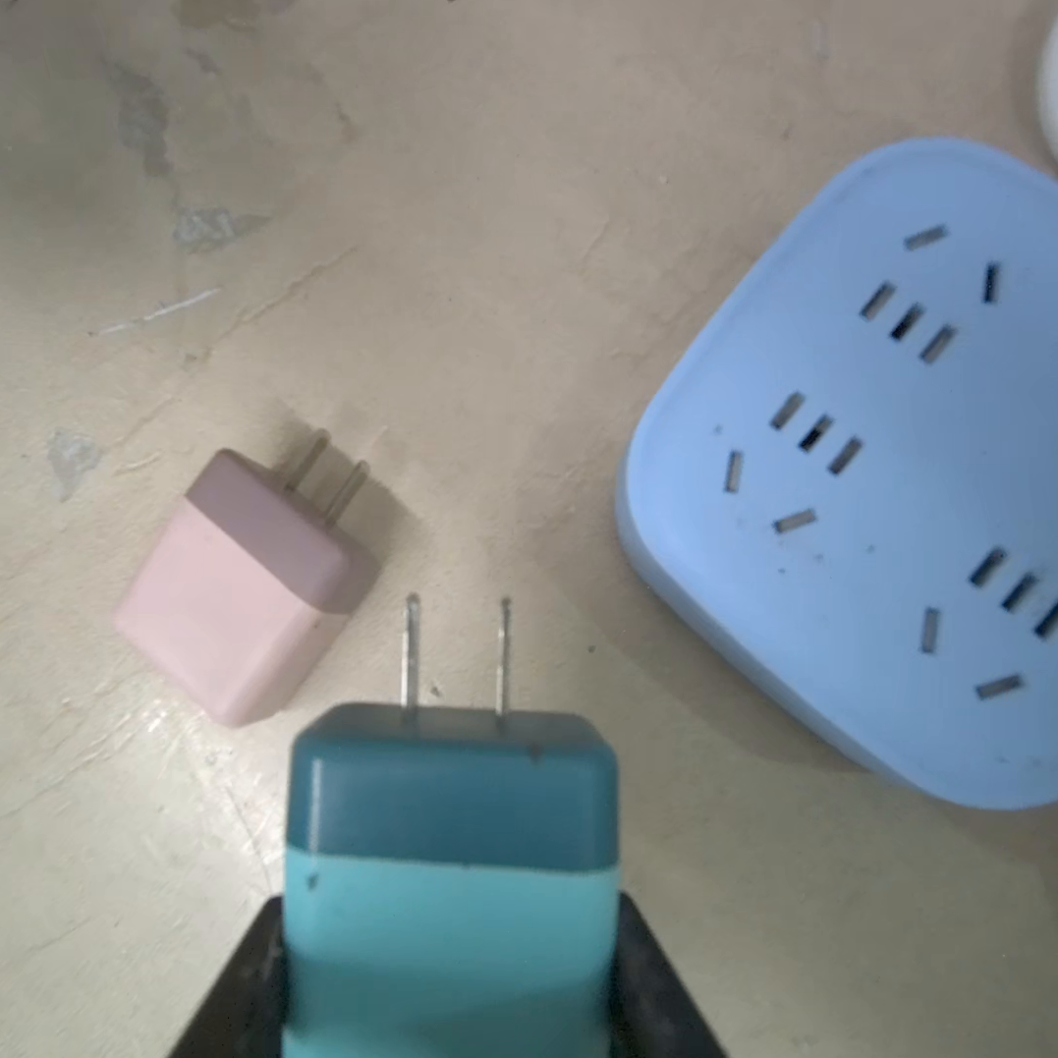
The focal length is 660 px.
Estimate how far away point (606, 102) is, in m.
0.166
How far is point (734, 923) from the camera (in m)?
0.144
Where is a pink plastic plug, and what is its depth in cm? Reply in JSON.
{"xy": [239, 586], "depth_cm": 14.1}
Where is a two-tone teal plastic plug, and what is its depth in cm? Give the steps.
Position in the image: (449, 883)
Opposite edges: (286, 864), (618, 881)
Size in pixels = √((618 - 286)² + (881 - 864)²) = 332 px
Real size ≈ 3.9 cm
Distance = focal length · real size / size in pixels = 660 · 3.9 / 332 = 7.8 cm
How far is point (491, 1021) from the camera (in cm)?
7.5
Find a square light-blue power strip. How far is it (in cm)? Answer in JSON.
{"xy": [979, 475], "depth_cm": 11.7}
